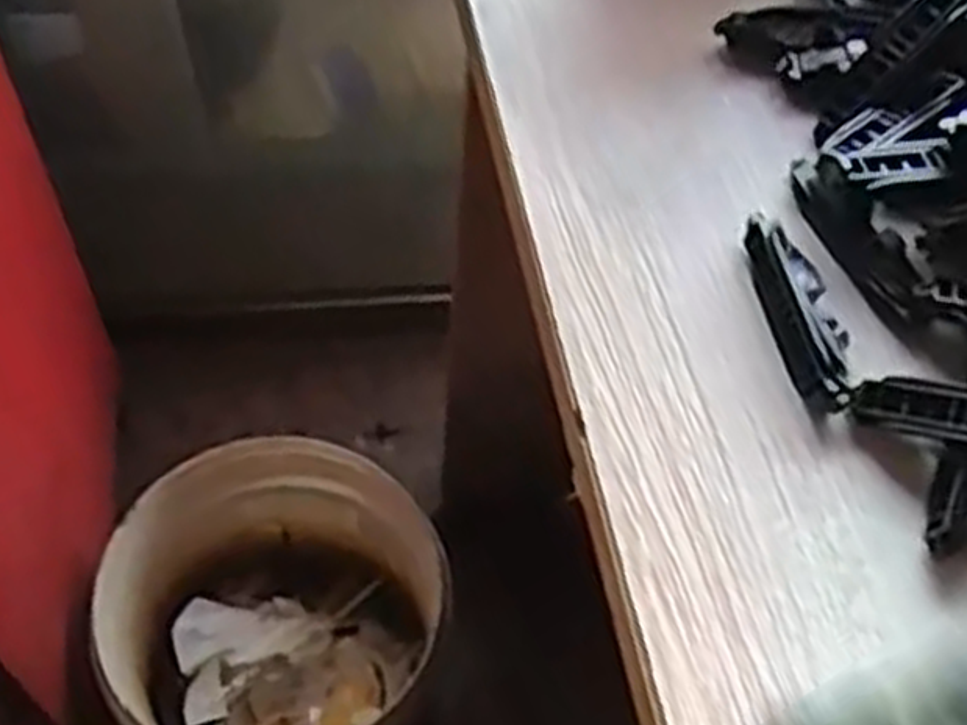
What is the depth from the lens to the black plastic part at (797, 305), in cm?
43.7
